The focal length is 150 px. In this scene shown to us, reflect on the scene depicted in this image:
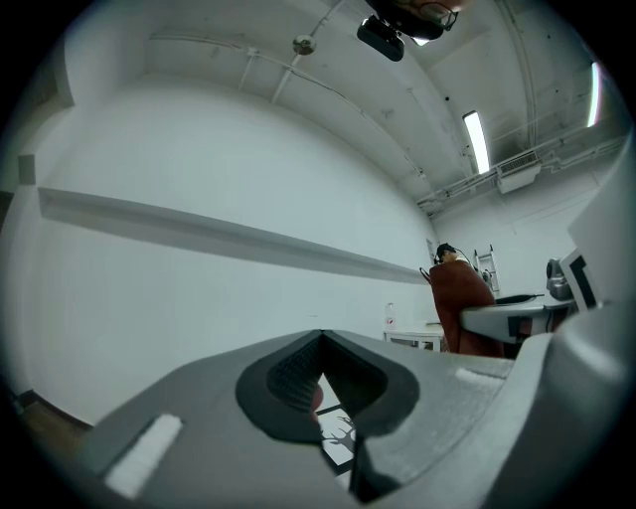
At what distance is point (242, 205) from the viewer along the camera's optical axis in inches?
31.20

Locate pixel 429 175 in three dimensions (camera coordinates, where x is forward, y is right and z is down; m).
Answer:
(2.257, 2.063, -1.495)

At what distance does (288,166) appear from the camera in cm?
106.4

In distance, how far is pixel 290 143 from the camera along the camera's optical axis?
114.3 centimetres

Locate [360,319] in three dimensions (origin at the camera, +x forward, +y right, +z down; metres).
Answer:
(1.220, 0.348, 0.567)

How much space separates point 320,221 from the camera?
109.4cm

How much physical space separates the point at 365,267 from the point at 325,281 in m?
0.498

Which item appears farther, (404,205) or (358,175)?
(404,205)

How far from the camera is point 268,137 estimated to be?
102.5 centimetres

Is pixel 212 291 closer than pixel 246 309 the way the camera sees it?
Yes

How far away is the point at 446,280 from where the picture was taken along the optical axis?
0.506ft

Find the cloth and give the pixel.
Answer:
(461,298)

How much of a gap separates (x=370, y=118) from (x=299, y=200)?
1.385 meters

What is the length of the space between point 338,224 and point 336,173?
1.949 ft

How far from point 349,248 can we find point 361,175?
1.057 meters

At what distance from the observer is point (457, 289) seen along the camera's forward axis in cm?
14.3

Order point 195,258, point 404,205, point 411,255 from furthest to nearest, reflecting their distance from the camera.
point 404,205, point 411,255, point 195,258

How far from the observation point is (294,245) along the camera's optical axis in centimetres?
102.1
